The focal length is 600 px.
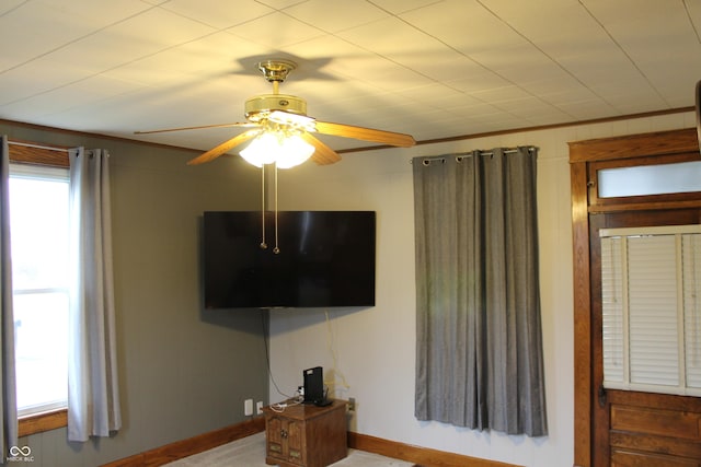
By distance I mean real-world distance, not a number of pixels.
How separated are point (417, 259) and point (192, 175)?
6.33 feet

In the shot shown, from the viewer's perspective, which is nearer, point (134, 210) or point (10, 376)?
point (10, 376)

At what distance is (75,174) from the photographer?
3998mm

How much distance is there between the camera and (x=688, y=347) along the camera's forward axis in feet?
11.8

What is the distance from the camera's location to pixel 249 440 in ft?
16.7

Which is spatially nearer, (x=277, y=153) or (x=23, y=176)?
(x=277, y=153)

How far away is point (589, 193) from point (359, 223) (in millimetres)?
1708

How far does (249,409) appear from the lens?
525cm

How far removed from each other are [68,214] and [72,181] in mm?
227

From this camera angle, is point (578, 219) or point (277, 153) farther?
point (578, 219)

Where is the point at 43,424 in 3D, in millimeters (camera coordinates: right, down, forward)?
(-1951, 1217, 3836)

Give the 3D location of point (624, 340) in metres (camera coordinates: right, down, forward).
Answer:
(1.71, 0.67, 3.77)

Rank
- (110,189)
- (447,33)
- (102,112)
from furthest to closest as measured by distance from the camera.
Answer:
(110,189) → (102,112) → (447,33)

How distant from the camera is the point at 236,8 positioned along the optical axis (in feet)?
6.63

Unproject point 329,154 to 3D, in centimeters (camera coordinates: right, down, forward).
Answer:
(-11, -39, 302)

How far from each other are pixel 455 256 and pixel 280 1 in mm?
2726

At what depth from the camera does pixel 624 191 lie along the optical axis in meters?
3.81

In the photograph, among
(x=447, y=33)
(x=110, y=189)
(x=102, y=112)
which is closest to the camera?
(x=447, y=33)

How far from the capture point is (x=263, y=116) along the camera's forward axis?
2.48 m

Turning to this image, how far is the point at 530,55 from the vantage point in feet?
8.38

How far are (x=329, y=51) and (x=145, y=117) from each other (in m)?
1.67

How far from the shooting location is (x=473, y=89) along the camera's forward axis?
10.1 feet

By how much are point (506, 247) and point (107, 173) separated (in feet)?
9.13
